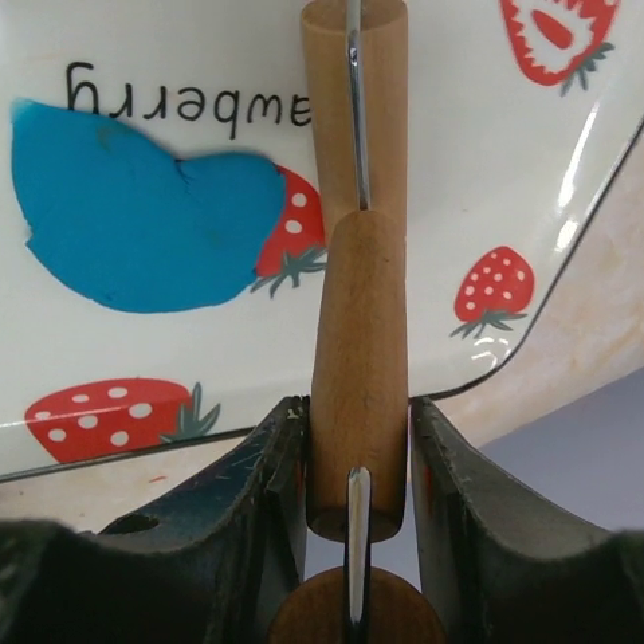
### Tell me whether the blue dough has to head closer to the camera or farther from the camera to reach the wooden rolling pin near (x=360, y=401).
Closer.

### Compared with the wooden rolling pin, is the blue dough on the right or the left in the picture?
Left.

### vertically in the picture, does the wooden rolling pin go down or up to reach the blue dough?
Up.

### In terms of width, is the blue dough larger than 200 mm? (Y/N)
N.

